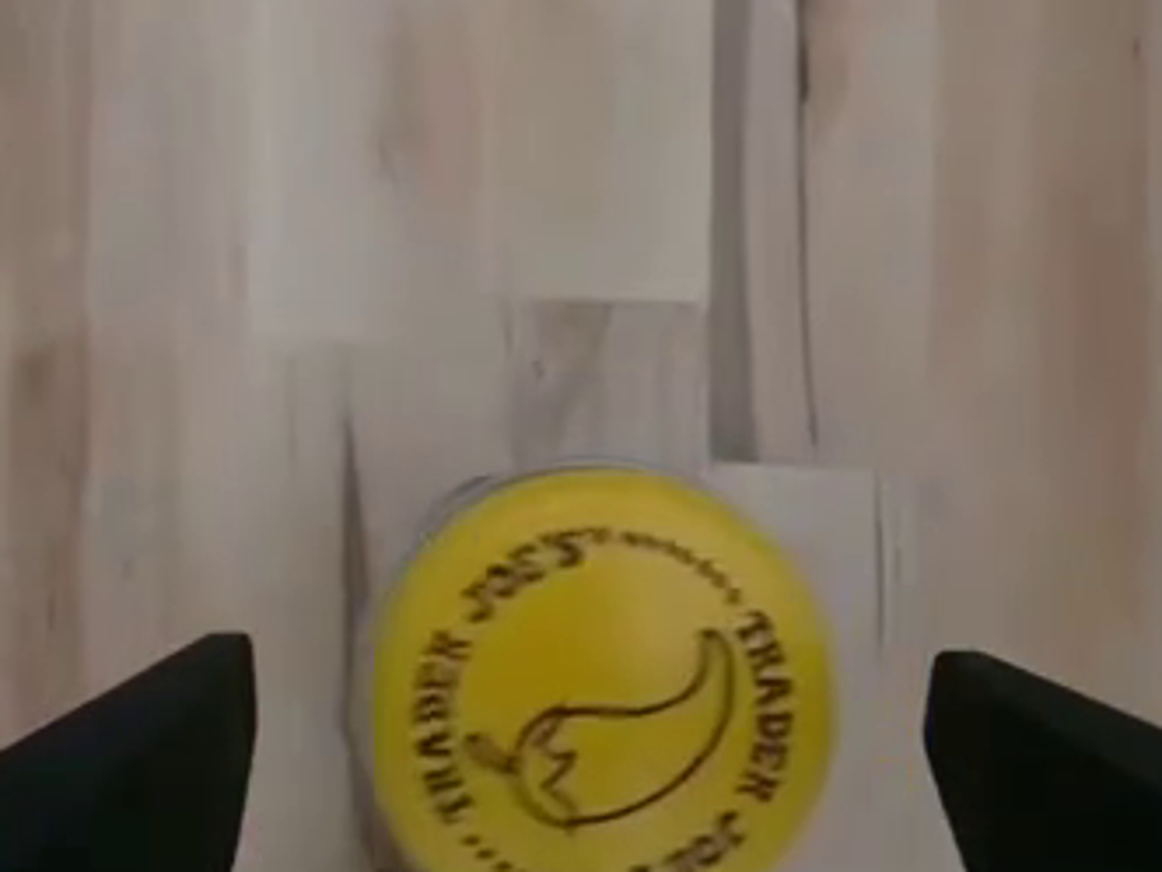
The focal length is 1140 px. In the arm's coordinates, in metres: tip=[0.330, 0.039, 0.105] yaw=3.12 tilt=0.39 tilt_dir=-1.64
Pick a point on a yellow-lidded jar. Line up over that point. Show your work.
Yellow-lidded jar: at (600, 705)
Spot straight below the gripper: (600, 688)
Error right in the picture: about 0.000 m
Error up in the picture: about -0.001 m
Picture right, in the arm's axes = (cos(yaw), sin(yaw)) = (cos(3.12), sin(3.12)) = (-1.000, 0.022)
Picture up, in the arm's axes = (-sin(yaw), cos(yaw)) = (-0.022, -1.000)
Move = error right * picture right + error up * picture up = 0.000 * (-1.000, 0.022) + (-0.001) * (-0.022, -1.000) = (0.000, 0.001) m
New position = tip + move = (0.330, 0.039) + (0.000, 0.001) = (0.330, 0.040) m
Length of the move = sqrt(0.000^2 + 0.001^2) = 0.001 m
Lined up already (within 0.02 m)? 0.001 < 0.02, so yes
